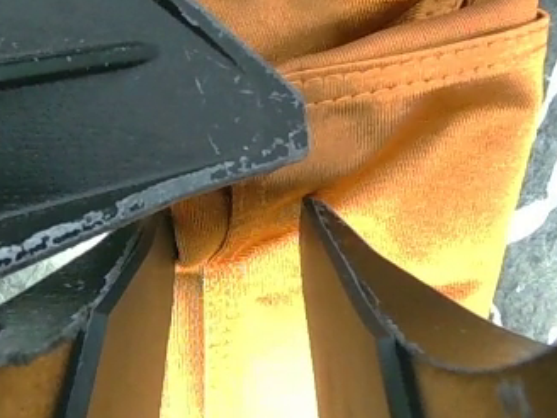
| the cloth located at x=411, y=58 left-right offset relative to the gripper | 3.8 centimetres right. |
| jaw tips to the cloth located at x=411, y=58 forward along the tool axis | 2.0 centimetres. |
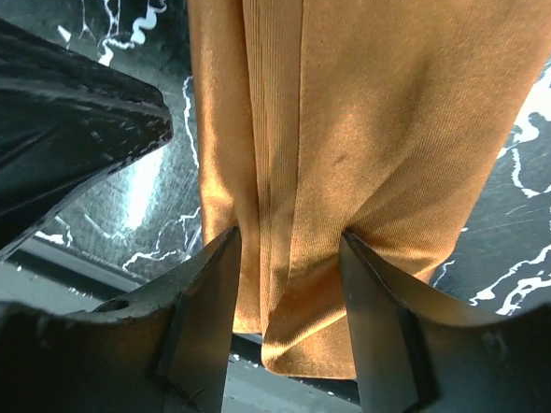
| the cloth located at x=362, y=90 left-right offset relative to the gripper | 2.3 centimetres right. |
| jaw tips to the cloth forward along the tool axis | 1.0 centimetres. |
